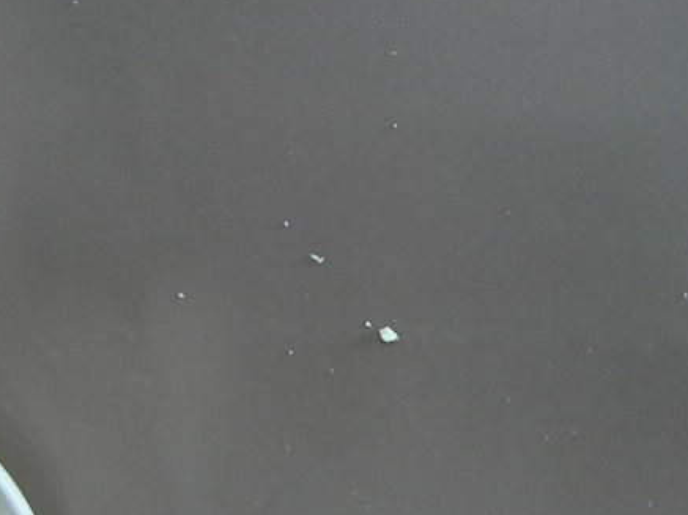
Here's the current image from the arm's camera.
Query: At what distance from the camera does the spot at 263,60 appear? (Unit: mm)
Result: The camera is 279 mm from the spot at 263,60.
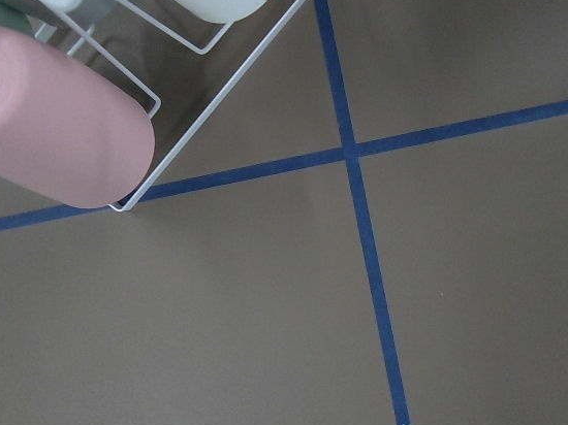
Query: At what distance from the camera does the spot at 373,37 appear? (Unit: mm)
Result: The camera is 338 mm from the spot at 373,37.
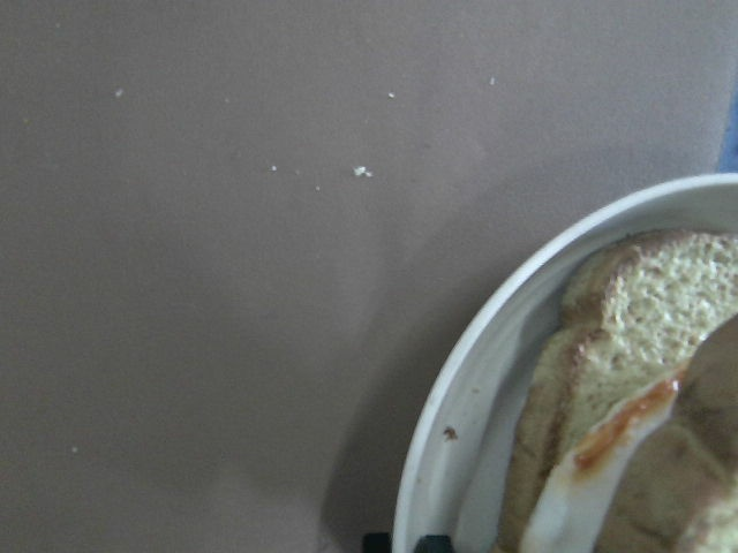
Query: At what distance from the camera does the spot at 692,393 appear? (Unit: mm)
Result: The camera is 110 mm from the spot at 692,393.
